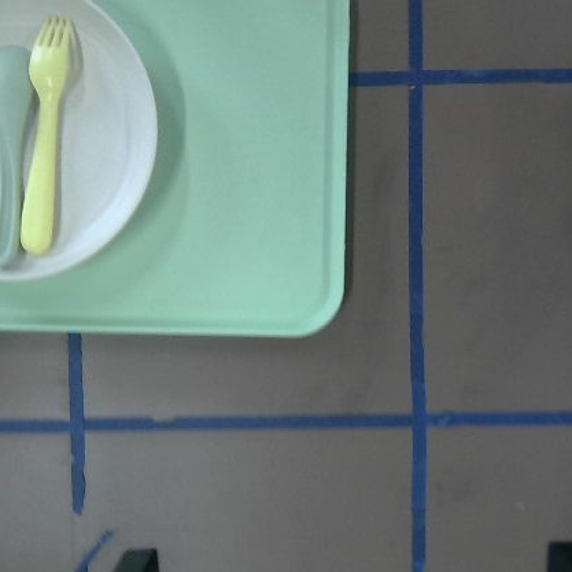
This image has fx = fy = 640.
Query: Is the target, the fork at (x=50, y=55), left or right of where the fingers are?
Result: Aligning the TCP with the fork at (x=50, y=55) requires a shift to the left.
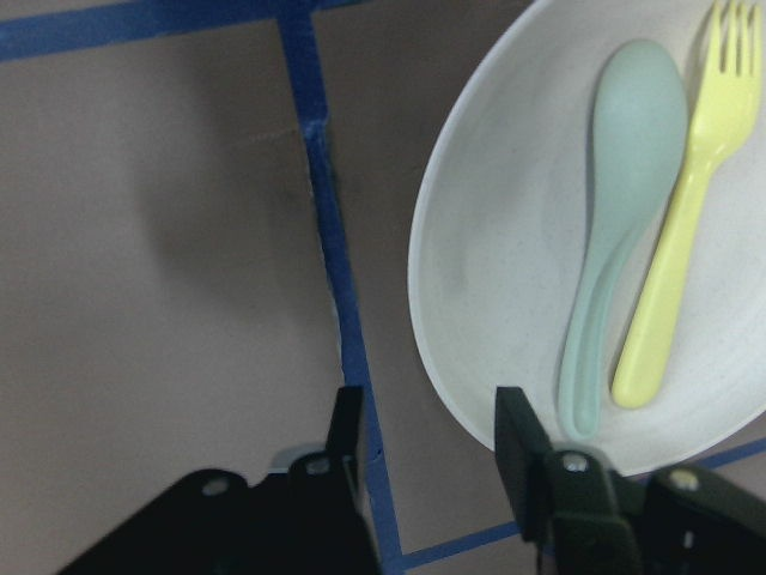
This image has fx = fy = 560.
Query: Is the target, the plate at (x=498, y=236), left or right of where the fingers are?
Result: Aligning the TCP with the plate at (x=498, y=236) requires a shift to the right.
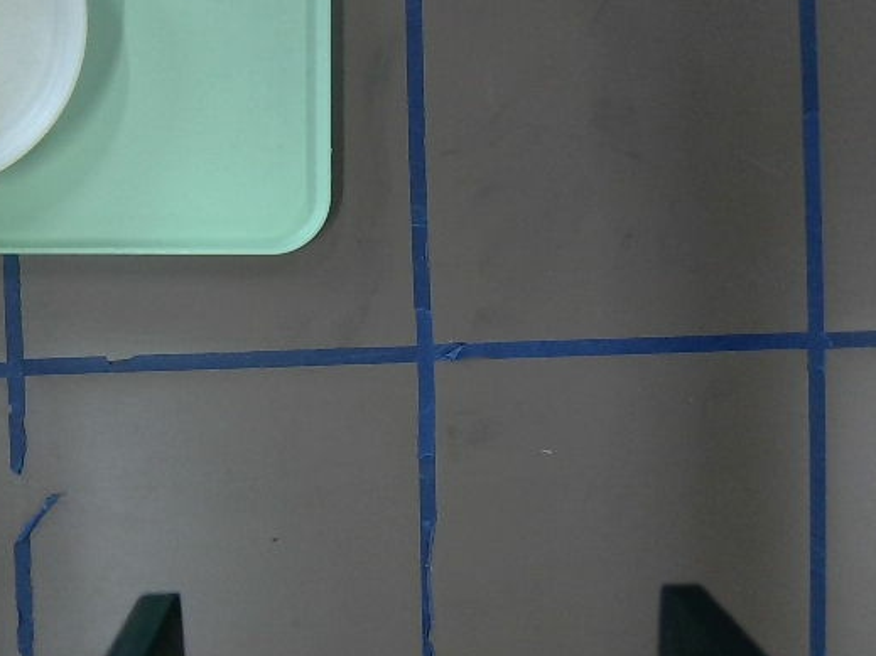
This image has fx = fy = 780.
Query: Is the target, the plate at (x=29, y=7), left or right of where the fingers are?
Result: Aligning the TCP with the plate at (x=29, y=7) requires a shift to the left.
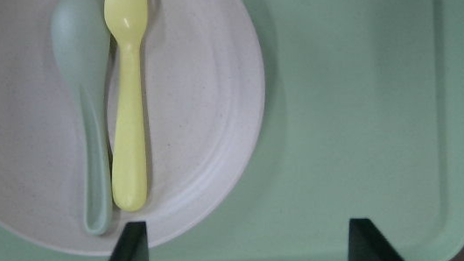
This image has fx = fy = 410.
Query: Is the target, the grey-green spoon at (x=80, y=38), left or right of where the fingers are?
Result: Aligning the TCP with the grey-green spoon at (x=80, y=38) requires a shift to the left.
